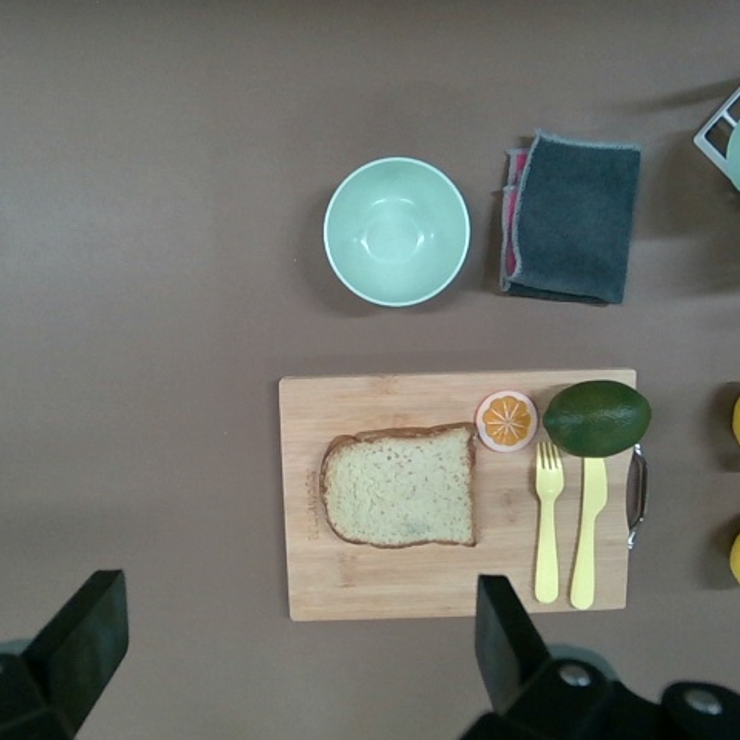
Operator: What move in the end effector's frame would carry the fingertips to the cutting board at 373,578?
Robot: Right by 4.1 cm / down by 18.6 cm / forward by 39.3 cm
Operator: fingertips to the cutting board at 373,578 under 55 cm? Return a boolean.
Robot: True
